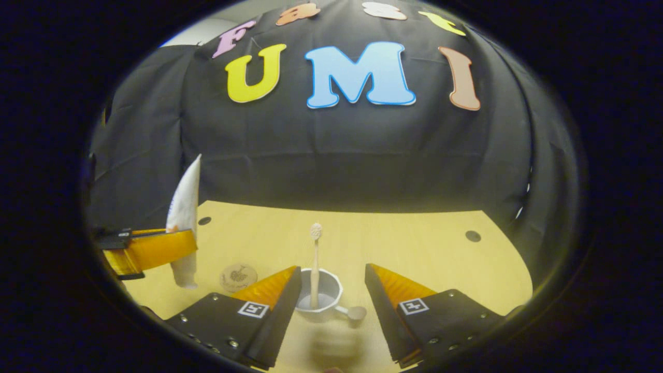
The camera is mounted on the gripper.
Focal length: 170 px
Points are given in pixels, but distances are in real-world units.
- pixel 279,214 to pixel 236,138 straight line: 0.445 meters
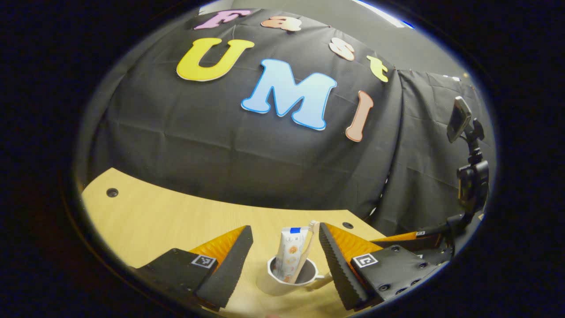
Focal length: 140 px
- pixel 329,135 to pixel 368,247 straight line: 0.694 meters
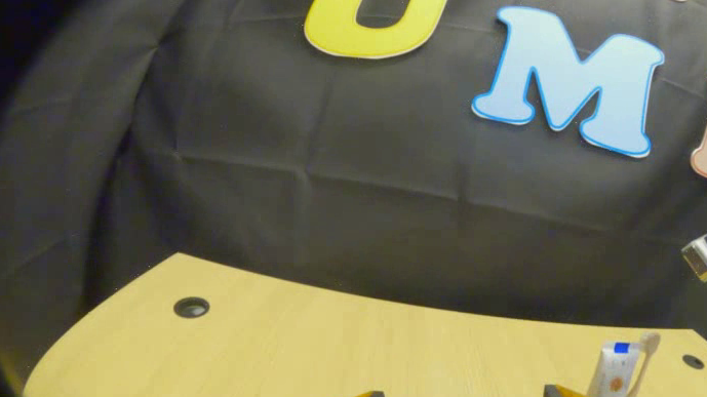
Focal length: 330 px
- pixel 372,91 to pixel 196,245 straight line: 0.612 meters
